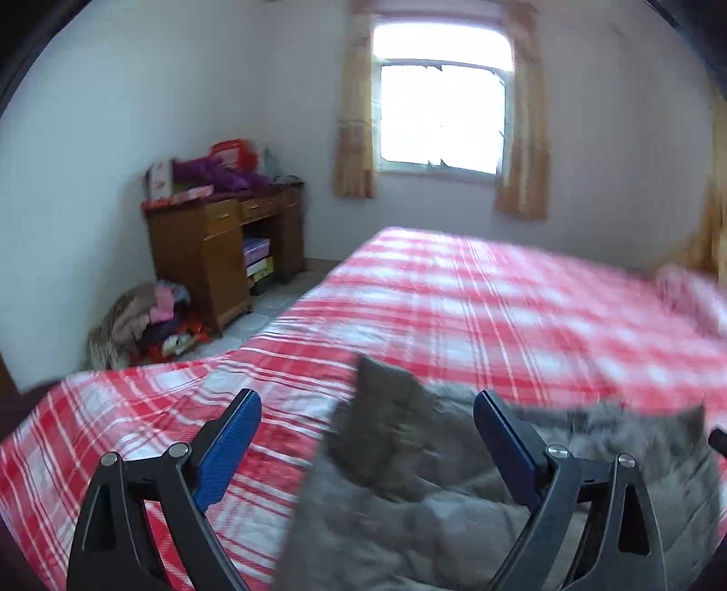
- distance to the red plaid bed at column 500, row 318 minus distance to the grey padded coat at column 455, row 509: 34.3 centimetres.
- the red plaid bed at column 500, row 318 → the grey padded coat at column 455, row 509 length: 42.5 centimetres.
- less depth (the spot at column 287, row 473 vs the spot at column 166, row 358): The spot at column 287, row 473.
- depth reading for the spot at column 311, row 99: 171.9 centimetres.
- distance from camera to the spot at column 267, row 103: 178.6 centimetres.
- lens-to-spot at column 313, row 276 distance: 223.7 centimetres.
